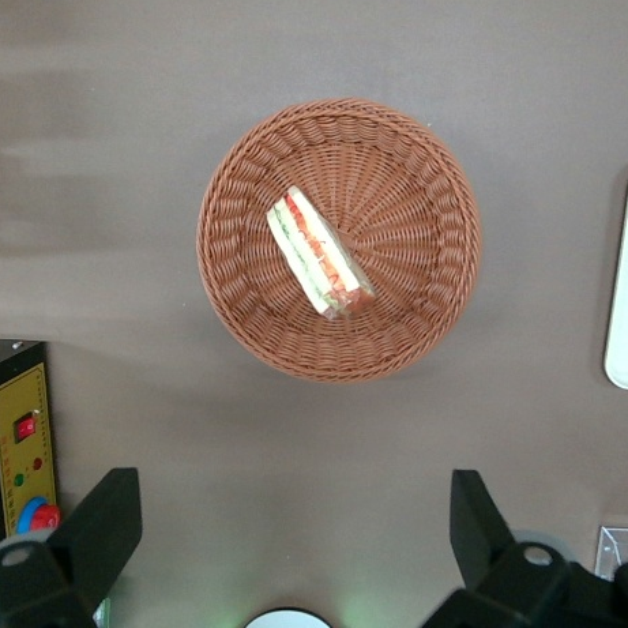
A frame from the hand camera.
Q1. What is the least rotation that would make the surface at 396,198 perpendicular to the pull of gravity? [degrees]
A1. 4

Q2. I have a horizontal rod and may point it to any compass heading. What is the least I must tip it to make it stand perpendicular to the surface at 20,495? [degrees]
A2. 2

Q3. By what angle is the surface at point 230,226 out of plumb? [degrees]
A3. 34

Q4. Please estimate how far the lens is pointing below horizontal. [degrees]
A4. 77

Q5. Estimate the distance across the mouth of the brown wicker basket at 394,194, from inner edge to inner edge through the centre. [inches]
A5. 10.7

